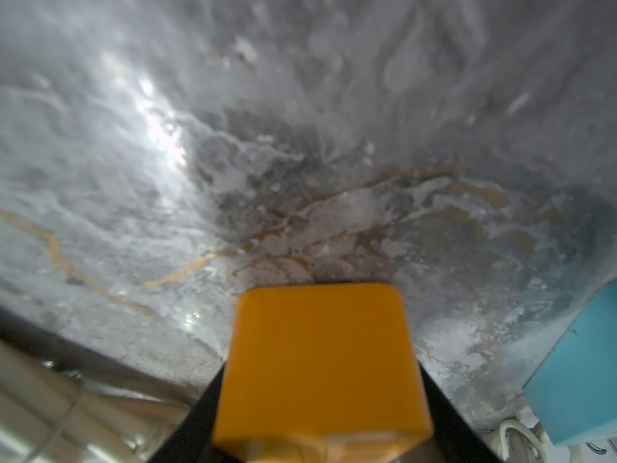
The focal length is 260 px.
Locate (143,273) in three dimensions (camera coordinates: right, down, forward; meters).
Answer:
(-0.040, 0.009, 0.066)

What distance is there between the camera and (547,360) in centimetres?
13.4

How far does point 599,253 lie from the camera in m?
0.071

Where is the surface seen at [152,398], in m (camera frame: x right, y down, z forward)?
(-0.075, 0.076, 0.135)

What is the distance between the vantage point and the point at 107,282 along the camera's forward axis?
0.068 m

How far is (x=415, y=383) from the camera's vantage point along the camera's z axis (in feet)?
0.198

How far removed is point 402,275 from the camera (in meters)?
0.073

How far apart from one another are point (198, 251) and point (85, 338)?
0.194 ft

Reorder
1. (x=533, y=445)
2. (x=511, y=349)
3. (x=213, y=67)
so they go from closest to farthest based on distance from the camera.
1. (x=213, y=67)
2. (x=511, y=349)
3. (x=533, y=445)

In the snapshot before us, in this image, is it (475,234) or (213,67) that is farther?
(475,234)

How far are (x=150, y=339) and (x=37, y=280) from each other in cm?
3.6

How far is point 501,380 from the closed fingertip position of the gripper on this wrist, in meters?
0.137

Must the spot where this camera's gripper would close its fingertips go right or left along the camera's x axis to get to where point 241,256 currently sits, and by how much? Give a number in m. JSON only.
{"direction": "left", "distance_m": 0.022}

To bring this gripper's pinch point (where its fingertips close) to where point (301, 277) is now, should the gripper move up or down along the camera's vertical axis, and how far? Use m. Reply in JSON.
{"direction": "up", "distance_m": 0.035}

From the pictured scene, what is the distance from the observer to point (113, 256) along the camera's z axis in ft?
0.203

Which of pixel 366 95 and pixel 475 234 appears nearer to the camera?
pixel 366 95

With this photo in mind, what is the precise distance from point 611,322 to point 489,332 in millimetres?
38

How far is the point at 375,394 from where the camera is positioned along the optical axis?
59 mm

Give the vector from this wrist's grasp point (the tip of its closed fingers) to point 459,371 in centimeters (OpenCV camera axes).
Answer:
(7.7, 2.5, 4.3)

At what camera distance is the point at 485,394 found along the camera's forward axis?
183 millimetres

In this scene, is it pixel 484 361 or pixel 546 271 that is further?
pixel 484 361

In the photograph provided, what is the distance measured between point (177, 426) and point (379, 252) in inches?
2.58

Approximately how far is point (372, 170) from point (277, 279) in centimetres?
3.8

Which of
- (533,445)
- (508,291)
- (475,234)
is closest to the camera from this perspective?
(475,234)

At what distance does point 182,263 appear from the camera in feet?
0.212

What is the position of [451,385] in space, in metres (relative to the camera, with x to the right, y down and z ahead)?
(0.088, 0.087, 0.157)

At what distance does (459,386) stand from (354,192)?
0.170 metres
